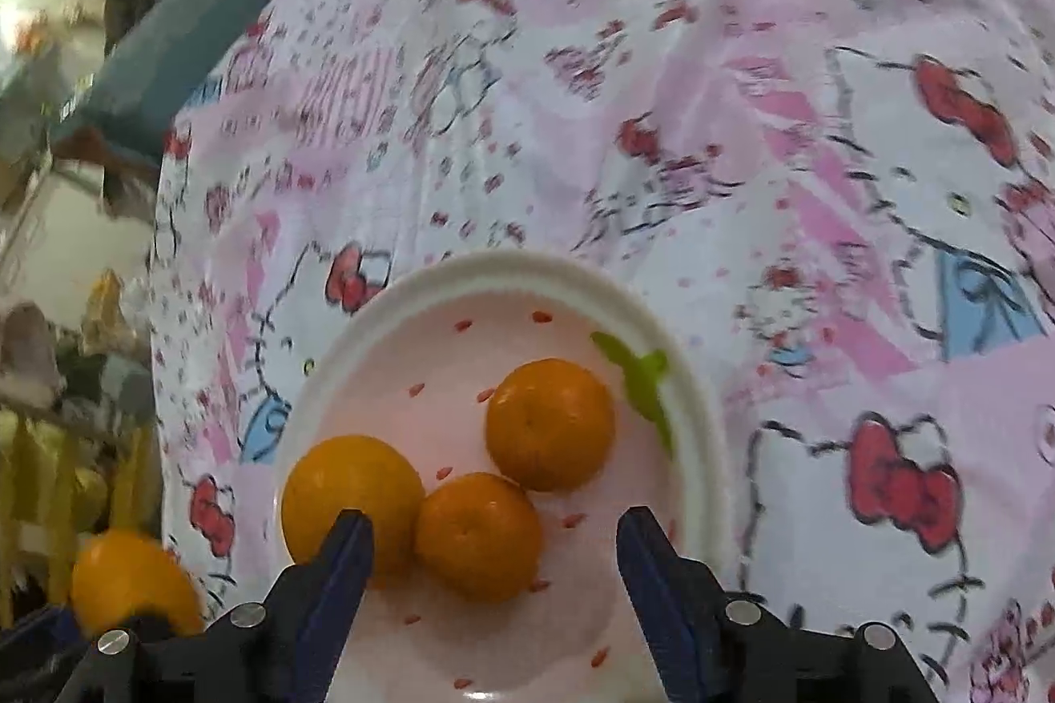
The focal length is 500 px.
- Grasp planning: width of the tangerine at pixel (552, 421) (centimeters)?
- Roughly 4.2 centimeters.
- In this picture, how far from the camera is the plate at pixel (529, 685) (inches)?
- It's roughly 5.9 inches from the lens.
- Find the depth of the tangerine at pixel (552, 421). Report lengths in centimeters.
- Looks like 14.9 centimeters.
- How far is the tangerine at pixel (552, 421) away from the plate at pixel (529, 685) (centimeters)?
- 9.4 centimeters
